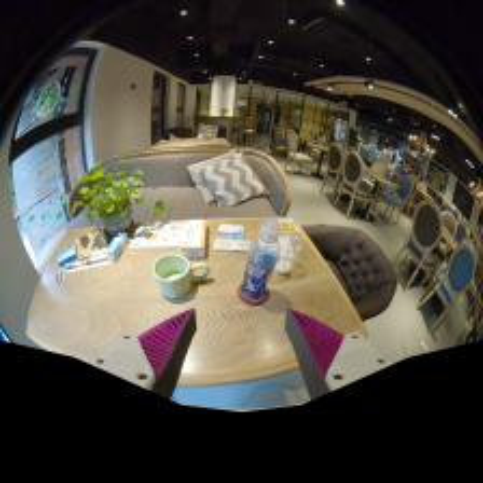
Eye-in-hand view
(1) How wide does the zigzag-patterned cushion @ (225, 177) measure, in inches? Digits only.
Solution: 18.2
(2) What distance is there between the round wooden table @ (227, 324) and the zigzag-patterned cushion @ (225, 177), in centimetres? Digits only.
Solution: 115.9
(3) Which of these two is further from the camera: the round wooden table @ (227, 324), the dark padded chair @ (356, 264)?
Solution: dark padded chair
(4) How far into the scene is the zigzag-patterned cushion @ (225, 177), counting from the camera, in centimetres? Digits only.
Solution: 136.7
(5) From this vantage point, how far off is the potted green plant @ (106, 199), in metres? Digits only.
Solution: 0.524
